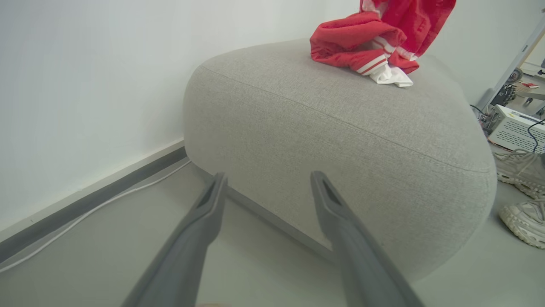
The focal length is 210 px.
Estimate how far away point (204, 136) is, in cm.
42.1
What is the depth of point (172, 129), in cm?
60.8
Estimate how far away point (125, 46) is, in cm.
40.1
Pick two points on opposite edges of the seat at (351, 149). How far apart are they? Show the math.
Real size ~ 52.9 cm
Edge pixels: (183, 97), (495, 194)
Apparent size = sqrt((495 - 183)**2 + (194 - 97)**2) = 327 px
